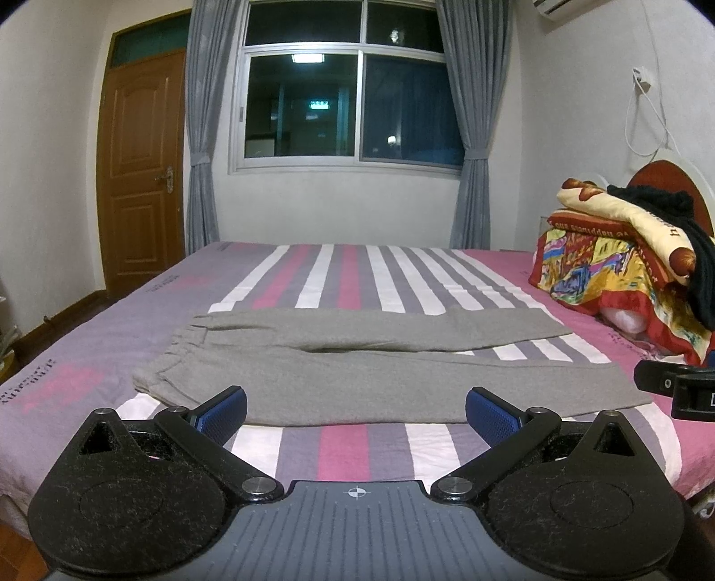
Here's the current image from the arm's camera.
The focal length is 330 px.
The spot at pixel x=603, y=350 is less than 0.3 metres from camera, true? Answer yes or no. no
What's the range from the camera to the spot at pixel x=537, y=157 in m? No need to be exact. approximately 2.0 metres
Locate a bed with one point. x=344, y=447
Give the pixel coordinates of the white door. white door not found
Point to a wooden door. x=139, y=170
